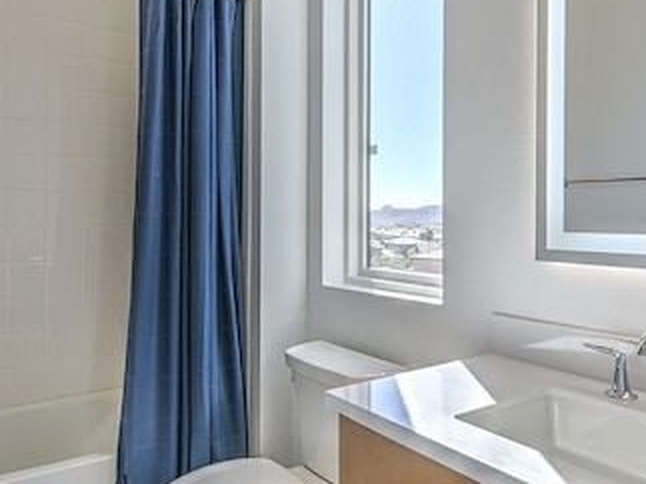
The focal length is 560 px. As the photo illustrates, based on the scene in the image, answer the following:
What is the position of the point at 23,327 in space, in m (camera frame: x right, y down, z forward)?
(-1.21, 0.34, 2.19)

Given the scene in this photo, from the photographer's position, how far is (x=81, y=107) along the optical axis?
227cm

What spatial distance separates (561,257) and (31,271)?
1.96 meters

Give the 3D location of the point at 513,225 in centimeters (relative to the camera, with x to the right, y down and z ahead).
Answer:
(42, -4, 129)

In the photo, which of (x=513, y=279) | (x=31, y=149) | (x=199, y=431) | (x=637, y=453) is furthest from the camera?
(x=31, y=149)

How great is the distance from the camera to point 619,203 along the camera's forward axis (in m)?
1.11

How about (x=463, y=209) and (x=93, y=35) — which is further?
(x=93, y=35)

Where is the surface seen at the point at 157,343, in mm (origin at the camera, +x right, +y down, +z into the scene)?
(-544, 323, 1793)

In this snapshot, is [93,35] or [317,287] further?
[93,35]

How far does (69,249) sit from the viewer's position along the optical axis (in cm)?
227

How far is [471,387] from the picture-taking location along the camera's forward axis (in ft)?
3.56

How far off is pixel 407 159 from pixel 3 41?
1.65m

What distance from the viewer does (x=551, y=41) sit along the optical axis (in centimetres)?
119

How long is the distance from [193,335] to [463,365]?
3.07ft

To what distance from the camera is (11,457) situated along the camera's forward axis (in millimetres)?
2146

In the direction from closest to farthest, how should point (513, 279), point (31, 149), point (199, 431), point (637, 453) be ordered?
point (637, 453), point (513, 279), point (199, 431), point (31, 149)

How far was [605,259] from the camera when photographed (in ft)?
3.64

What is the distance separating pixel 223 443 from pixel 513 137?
4.38ft

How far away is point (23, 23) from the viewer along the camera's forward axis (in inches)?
83.2

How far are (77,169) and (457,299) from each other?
5.51 ft

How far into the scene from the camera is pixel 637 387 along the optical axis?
1058 mm

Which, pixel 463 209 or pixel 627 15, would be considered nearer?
pixel 627 15

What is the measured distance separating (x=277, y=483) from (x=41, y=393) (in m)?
1.27
